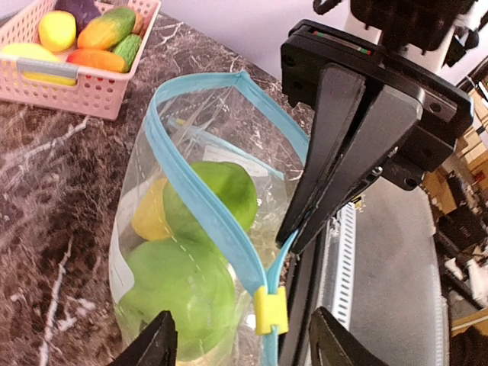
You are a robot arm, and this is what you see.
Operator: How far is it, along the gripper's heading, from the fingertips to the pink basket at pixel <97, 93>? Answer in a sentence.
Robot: Along where the gripper points, the separation between its tips and the pink basket at pixel <97, 93> is 227 mm.
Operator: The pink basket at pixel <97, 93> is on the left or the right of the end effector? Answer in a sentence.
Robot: Relative to the end effector, the pink basket at pixel <97, 93> falls on the left.
